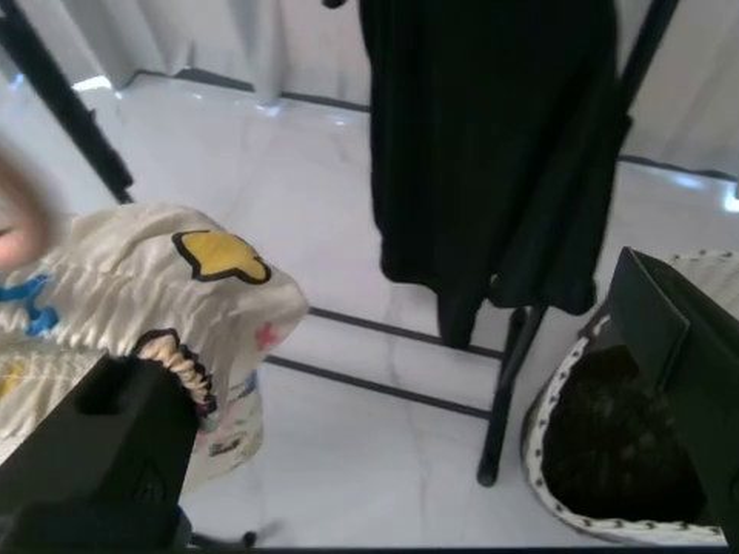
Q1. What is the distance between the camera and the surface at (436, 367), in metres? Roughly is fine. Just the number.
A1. 1.12

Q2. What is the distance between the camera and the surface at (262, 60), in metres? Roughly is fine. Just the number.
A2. 1.51

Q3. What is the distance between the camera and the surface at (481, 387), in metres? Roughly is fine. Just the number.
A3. 1.08

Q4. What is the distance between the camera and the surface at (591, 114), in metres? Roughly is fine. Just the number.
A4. 0.30

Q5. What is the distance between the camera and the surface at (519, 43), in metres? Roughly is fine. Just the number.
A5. 0.32

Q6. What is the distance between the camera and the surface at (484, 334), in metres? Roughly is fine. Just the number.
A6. 1.15

